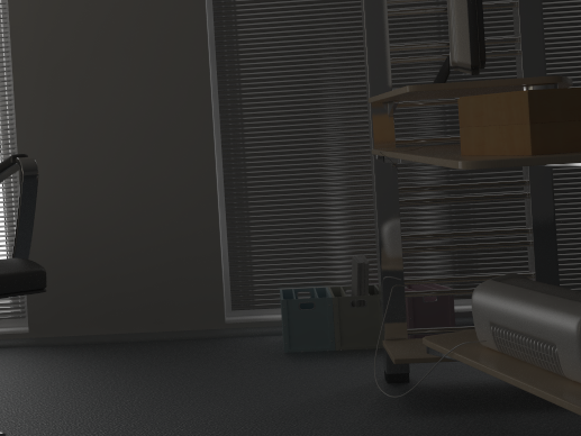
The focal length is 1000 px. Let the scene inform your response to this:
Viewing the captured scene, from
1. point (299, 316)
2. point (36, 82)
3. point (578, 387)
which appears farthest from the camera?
point (36, 82)

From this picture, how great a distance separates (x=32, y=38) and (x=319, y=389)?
1841mm

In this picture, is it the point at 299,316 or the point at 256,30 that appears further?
the point at 256,30

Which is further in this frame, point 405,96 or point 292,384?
point 292,384

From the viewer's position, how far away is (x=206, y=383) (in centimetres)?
328

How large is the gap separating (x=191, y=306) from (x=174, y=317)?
8cm

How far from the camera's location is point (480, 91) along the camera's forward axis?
102 inches

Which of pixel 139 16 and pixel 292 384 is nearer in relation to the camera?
pixel 292 384

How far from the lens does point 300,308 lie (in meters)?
3.92

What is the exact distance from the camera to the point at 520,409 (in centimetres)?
287

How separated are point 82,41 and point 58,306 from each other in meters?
1.08

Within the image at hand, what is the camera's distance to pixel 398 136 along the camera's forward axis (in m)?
4.06

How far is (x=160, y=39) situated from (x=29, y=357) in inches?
53.0

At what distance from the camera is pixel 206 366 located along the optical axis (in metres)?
3.52

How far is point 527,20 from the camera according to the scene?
312cm

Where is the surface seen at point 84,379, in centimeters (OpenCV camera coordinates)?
(-70, 55, 340)

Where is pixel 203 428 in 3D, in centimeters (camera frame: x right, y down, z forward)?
(-24, 58, 279)

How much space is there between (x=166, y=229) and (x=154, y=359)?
0.57 m

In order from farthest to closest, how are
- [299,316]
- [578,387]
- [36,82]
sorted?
[36,82], [299,316], [578,387]

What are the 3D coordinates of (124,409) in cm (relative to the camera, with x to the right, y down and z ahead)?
(-50, 57, 301)

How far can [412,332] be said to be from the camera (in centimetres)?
321

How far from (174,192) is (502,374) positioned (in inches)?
82.7

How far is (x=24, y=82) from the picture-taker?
3.92 metres
